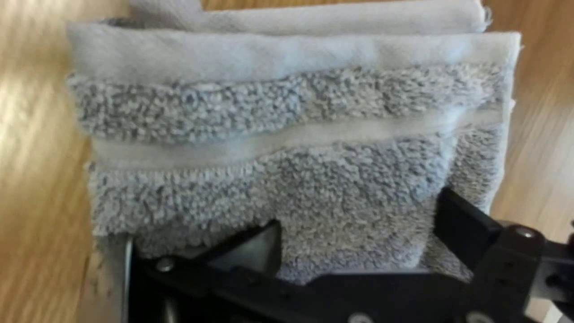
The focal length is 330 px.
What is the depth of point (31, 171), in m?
0.102
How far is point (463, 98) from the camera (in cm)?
12.8
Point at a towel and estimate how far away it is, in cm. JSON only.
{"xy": [311, 131], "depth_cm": 12.2}
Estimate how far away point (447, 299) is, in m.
0.081
